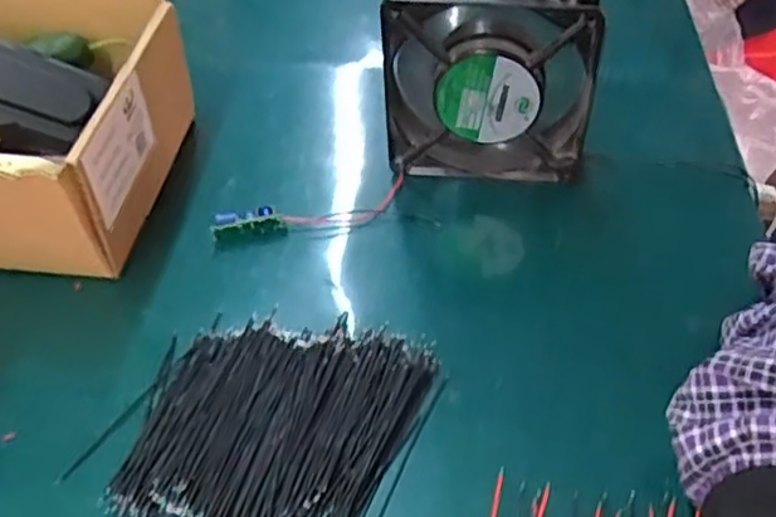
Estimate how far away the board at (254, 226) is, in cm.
44.7
